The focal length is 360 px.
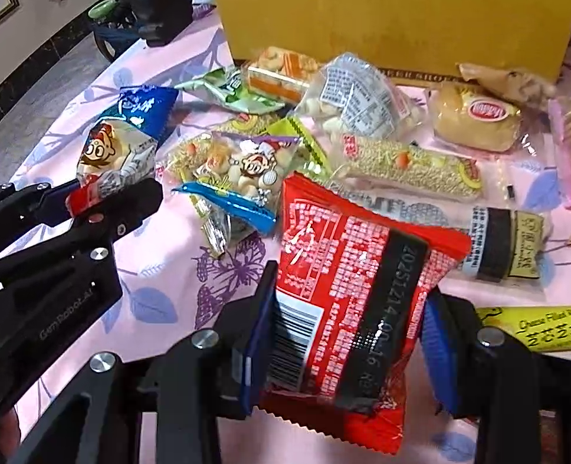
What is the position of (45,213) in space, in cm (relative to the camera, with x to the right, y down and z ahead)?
(-12.2, -0.4, 15.4)

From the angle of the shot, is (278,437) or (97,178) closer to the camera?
(97,178)

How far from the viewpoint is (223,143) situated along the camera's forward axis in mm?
243

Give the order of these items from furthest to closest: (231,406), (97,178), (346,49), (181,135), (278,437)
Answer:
(181,135) → (346,49) → (278,437) → (97,178) → (231,406)

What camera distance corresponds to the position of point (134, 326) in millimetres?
230

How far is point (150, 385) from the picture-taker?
0.248ft

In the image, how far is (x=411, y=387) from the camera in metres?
0.171

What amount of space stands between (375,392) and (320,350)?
0.021m

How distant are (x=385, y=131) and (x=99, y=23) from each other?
1.936 meters

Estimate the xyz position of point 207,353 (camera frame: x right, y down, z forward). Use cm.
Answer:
(-1.8, 2.8, 7.9)

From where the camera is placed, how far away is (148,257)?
25.8 centimetres

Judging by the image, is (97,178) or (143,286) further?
(143,286)

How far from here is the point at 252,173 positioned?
0.230 meters

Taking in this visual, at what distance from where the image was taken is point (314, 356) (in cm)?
10.2

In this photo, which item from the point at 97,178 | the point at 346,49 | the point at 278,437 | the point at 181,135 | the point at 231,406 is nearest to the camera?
the point at 231,406

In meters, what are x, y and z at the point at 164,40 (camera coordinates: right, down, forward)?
(-0.191, -0.271, 0.465)

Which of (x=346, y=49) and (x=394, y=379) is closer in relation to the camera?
(x=394, y=379)

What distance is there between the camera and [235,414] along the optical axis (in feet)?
0.238

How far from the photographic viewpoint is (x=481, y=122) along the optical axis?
221 mm

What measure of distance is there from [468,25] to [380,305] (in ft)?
0.808

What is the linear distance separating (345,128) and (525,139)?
14.0 cm

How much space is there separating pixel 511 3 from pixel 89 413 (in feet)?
1.037

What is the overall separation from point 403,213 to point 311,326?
0.380ft
